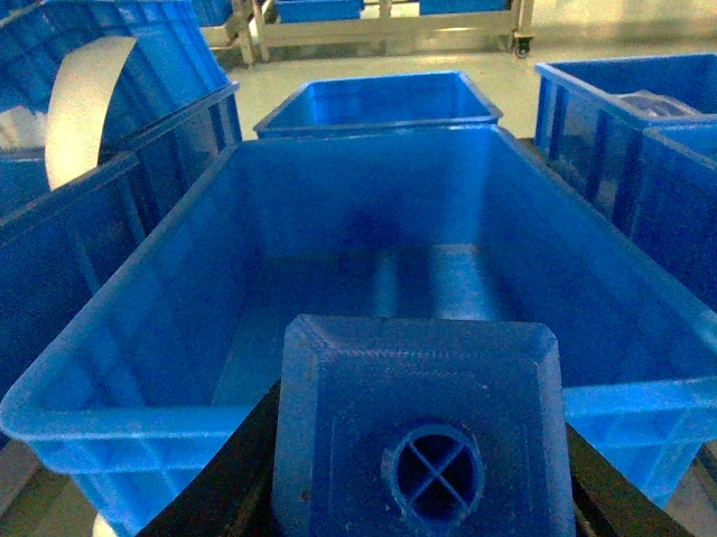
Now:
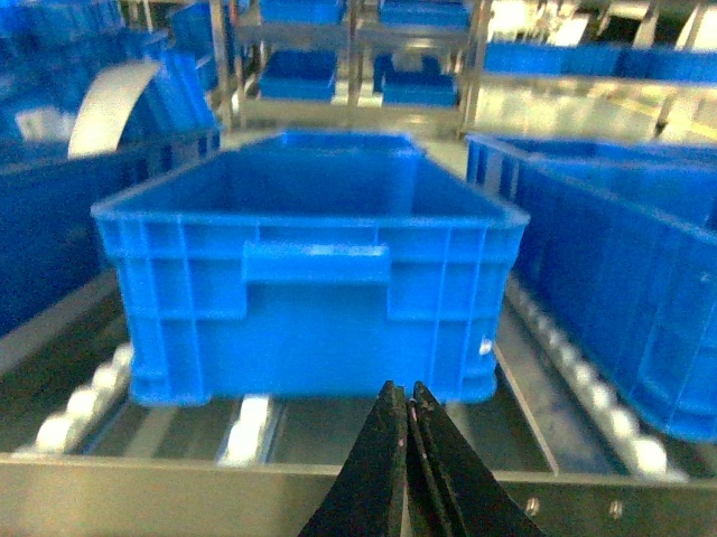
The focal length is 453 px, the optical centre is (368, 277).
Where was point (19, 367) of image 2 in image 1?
out of view
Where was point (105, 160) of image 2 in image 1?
[84, 188]
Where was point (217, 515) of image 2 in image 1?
out of view
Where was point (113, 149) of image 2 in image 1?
[93, 167]
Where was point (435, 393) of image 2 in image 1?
out of view
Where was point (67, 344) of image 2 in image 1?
hidden
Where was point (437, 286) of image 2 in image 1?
hidden
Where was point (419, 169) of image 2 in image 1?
[492, 146]
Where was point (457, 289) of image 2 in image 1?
hidden
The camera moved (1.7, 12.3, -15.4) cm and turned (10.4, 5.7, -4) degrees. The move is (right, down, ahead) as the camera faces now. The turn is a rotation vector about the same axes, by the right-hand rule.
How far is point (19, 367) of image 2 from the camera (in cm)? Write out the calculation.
Match in image 1: out of view, so can't triangulate
Depth by eye ≈ 39.2 cm
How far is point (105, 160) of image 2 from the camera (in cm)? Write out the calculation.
Match in image 1: (84, 188)
Lens distortion: small
Without the rotation = (84, 188) rotated by (-10.4, -5.7, 4) degrees = (29, 246)
Disparity in y = 246 − 160 = 86 px
Pixels from centre = 246 − 277 = -31 px
Depth = (focal length × move down − pixels from centre × move ahead) / disparity = (453 × 12.3 − (-31) × (-15.4)) / 86 = (5571.9 − 477.4) / 86 = 5094.5 / 86 = 59.2 cm
